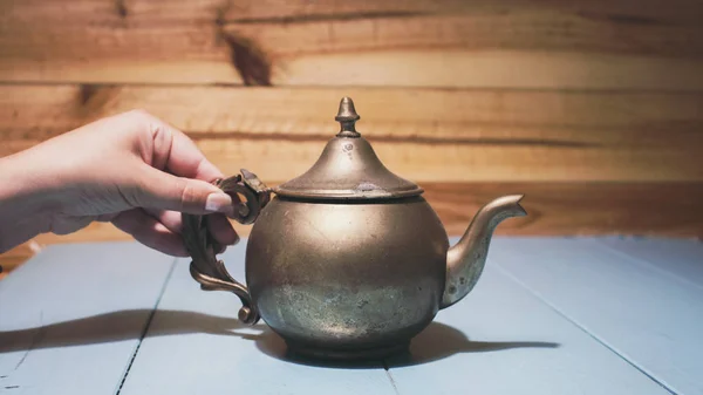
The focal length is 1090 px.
How wide is the teapot handle seen at <210, 245> where the fingers would close on it, in centimetres?
Answer: 4.1
Compute the real length of the teapot spout. Give it in centimetres.
Answer: 7.5
How far off is the teapot handle seen at <210, 245> from whoever took this picture, in centimetres?
Answer: 65.8
